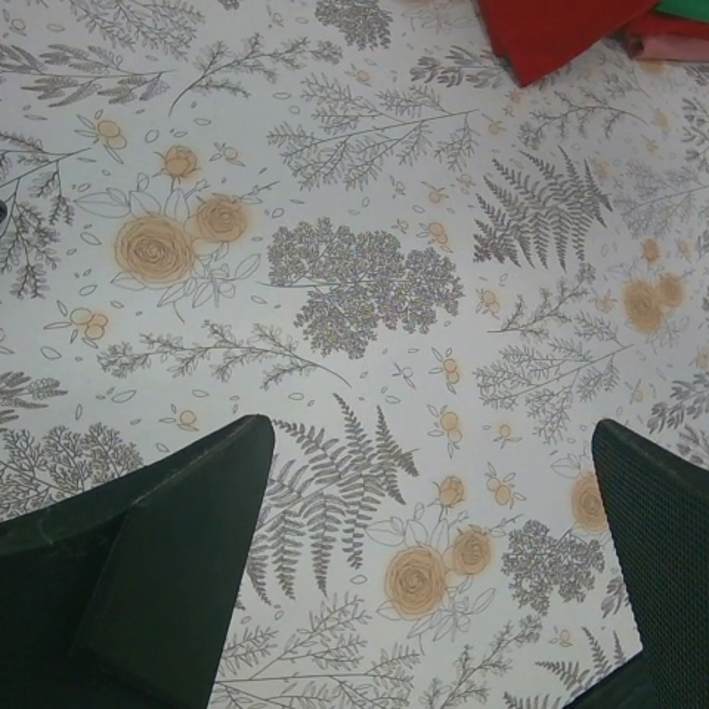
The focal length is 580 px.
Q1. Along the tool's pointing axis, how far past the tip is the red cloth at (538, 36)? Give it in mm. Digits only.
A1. 408

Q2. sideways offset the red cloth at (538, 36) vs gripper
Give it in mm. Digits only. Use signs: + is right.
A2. 82

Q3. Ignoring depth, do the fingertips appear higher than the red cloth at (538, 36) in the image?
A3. no

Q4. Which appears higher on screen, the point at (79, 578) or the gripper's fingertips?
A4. the gripper's fingertips

